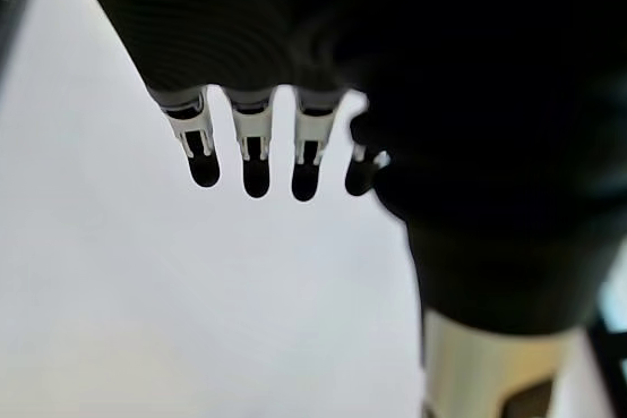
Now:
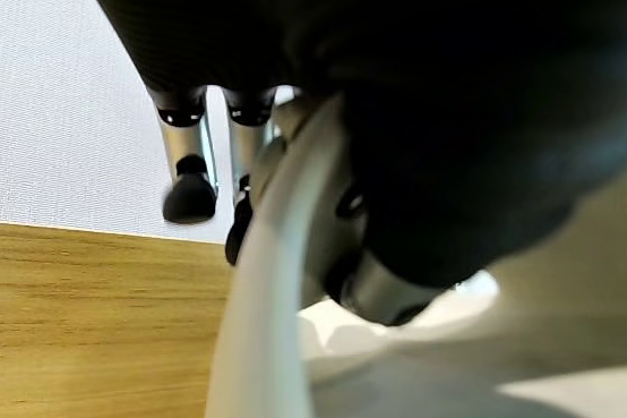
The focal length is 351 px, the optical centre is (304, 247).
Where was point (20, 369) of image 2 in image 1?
out of view
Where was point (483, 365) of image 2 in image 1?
out of view
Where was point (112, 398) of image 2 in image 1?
out of view
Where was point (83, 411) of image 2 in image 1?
out of view
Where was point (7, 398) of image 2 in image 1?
out of view
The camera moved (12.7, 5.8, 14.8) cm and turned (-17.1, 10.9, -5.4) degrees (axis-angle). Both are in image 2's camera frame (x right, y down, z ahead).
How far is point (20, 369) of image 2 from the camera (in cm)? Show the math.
In image 1: out of view, so can't triangulate
Estimated depth ~ 6.7 cm
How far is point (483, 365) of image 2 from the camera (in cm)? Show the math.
In image 1: out of view, so can't triangulate
Estimated depth ~ 10.6 cm
